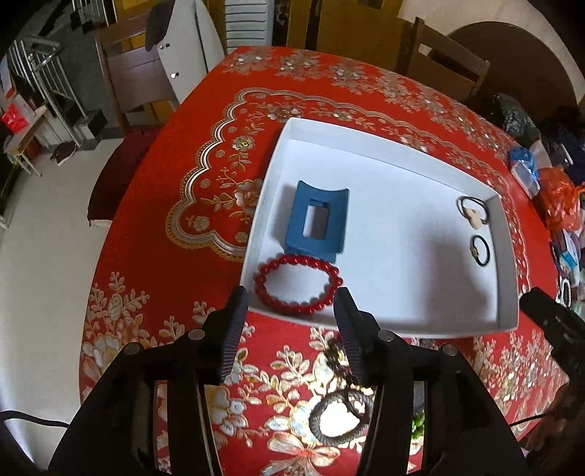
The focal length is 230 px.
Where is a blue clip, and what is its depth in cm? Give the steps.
Pixel: (325, 248)
Edges: (290, 216), (345, 227)
Span in the image = √((345 − 290)² + (227 − 216)²) = 56 px
Physical span ≈ 4.6 cm
Depth = focal length × physical span / span in the image = 230 × 4.6 / 56 = 18.9 cm
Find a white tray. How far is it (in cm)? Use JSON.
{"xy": [407, 266], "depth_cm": 20.7}
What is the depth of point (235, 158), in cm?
24.1
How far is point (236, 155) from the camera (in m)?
0.24
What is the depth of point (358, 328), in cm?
8.4
